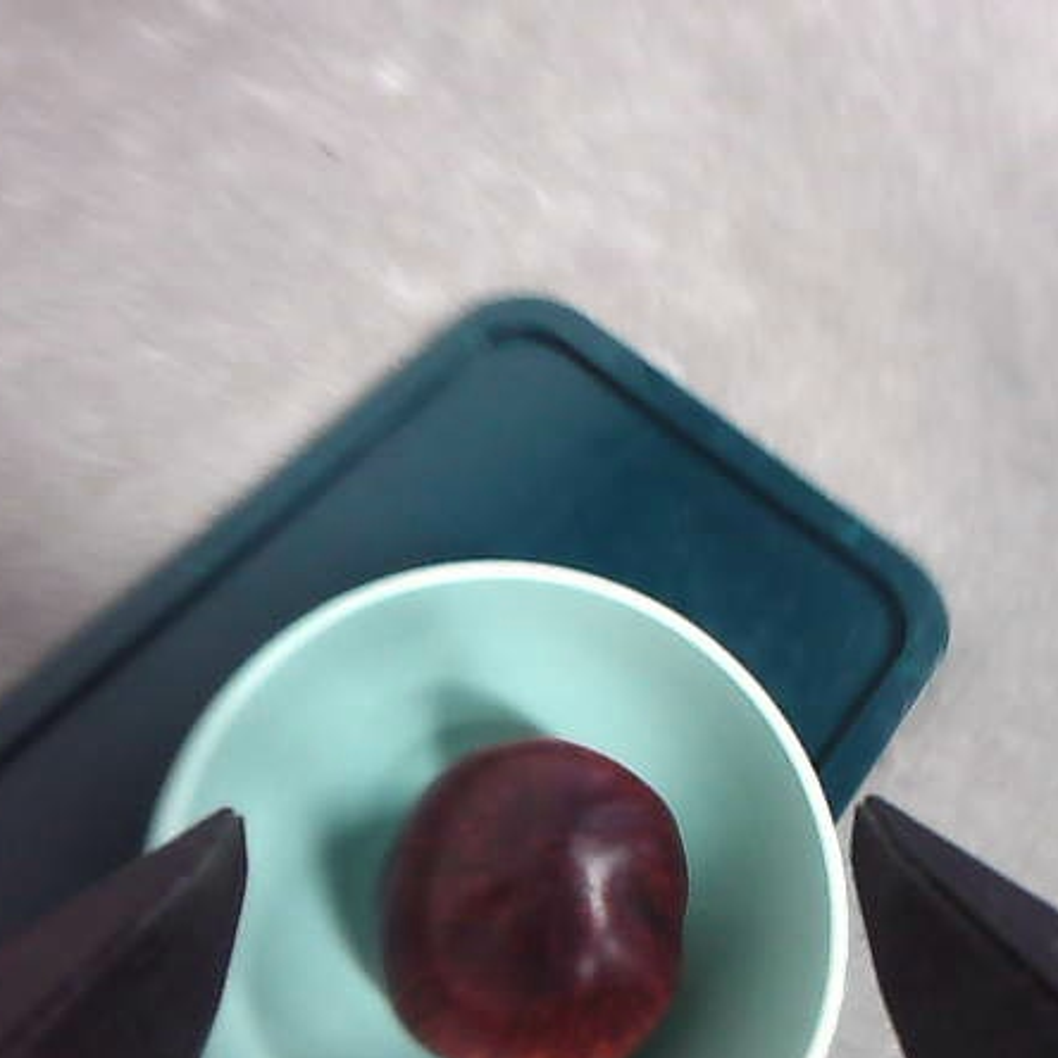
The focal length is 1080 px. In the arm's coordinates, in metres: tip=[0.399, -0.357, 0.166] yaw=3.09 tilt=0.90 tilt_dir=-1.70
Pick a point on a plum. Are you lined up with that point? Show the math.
Plum: at (537, 942)
Spot straight below the gripper: (517, 967)
Gap right in the picture ≈ 0.003 m
Gap up in the picture ≈ 0.004 m
Picture right, in the arm's axes = (cos(yaw), sin(yaw)) = (cos(3.09), sin(3.09)) = (-0.999, 0.052)
Picture up, in the arm's axes = (-sin(yaw), cos(yaw)) = (-0.052, -0.999)
Move = gap right × picture right + gap up × picture up = 0.003 × (-0.999, 0.052) + 0.004 × (-0.052, -0.999) = (-0.003, -0.004) m
New position = tip + move = (0.399, -0.357) + (-0.003, -0.004) = (0.396, -0.361) m
Distance to move = √((-0.003)² + (-0.004)²) = 0.005 m
Lined up (within 0.02 m)? 0.005 < 0.02, so yes
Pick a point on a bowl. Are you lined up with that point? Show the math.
Bowl: at (730, 787)
Spot straight below the gripper: (517, 967)
Gap right in the picture ≈ 0.044 m
Gap up in the picture ≈ 0.039 m
Picture right, in the arm's axes = (cos(yaw), sin(yaw)) = (cos(3.09), sin(3.09)) = (-0.999, 0.052)
Picture up, in the arm's axes = (-sin(yaw), cos(yaw)) = (-0.052, -0.999)
Move = gap right × picture right + gap up × picture up = 0.044 × (-0.999, 0.052) + 0.039 × (-0.052, -0.999) = (-0.046, -0.037) m
New position = tip + move = (0.399, -0.357) + (-0.046, -0.037) = (0.353, -0.394) m
Distance to move = √((-0.046)² + (-0.037)²) = 0.059 m
Lined up (within 0.02 m)? 0.059 ≥ 0.02, so no
